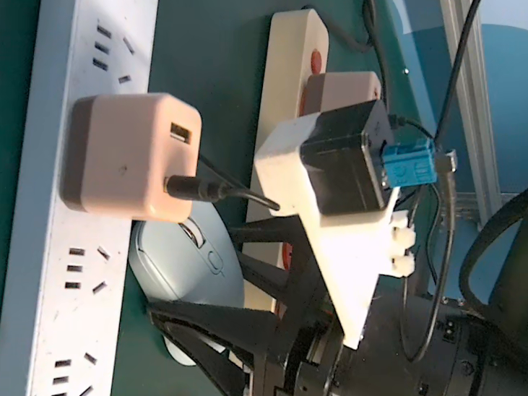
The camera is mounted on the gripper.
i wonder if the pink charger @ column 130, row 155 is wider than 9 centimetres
nope

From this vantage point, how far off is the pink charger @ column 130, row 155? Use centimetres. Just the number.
17

